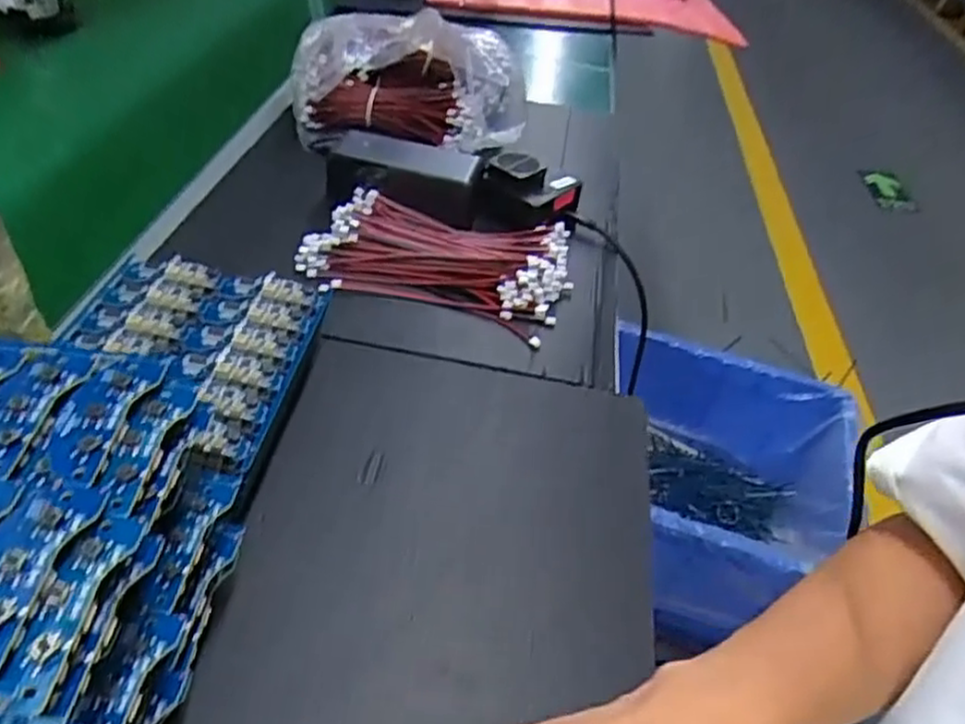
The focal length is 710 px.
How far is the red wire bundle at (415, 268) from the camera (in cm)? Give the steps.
Edges: (298, 245), (555, 317)
True size ≈ 21.5 cm
Apparent size = √((555 − 298)² + (317 − 245)²) = 267 px
Distance from the camera = focal length × true size / apparent size = 710 × 21.5 / 267 = 57.2 cm
